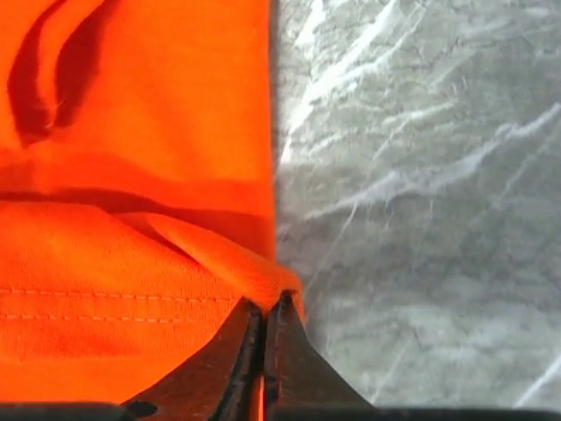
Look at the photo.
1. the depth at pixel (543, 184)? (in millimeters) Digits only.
153
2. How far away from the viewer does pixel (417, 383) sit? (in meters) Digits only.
0.180
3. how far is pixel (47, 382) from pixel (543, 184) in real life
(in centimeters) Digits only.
17.4
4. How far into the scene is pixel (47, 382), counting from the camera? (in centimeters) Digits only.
19.4
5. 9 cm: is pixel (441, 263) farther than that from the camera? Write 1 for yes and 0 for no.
1
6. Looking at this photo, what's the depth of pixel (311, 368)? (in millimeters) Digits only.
93
